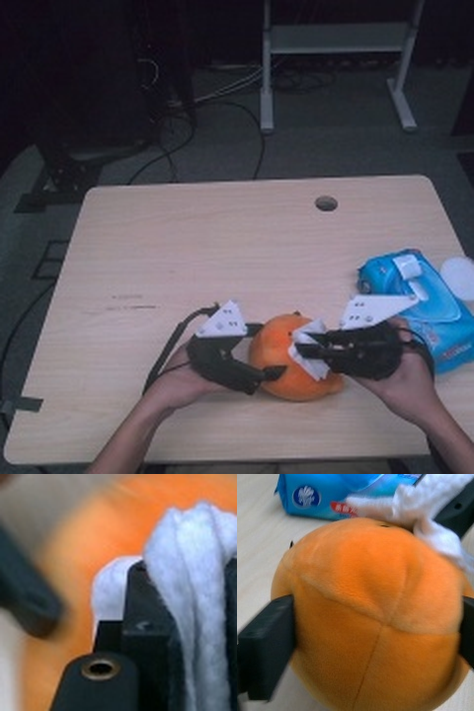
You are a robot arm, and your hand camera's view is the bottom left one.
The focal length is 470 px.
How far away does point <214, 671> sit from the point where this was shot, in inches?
3.3

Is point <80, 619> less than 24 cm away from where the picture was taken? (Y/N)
Y.

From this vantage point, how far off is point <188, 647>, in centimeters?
8.4

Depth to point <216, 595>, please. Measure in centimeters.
8.8

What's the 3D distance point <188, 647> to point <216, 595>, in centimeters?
1.2

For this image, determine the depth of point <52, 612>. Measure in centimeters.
10.7

